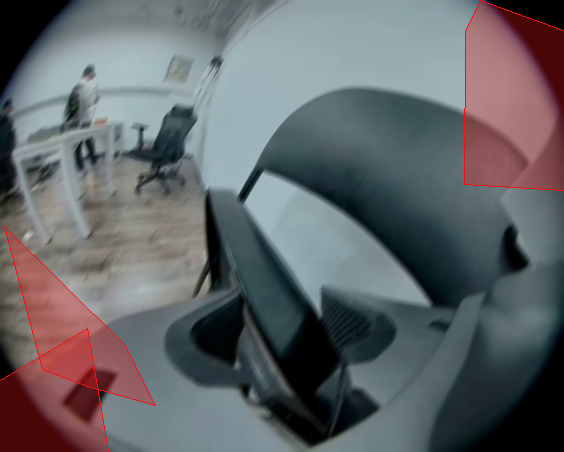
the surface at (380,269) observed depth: 30 cm
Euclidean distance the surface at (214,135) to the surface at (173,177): 86 cm
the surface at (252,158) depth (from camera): 69 cm
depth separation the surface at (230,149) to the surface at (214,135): 32 cm
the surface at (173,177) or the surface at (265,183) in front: the surface at (265,183)
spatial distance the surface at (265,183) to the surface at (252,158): 21 cm
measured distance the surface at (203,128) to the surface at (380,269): 270 cm
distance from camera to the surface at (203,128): 169 cm
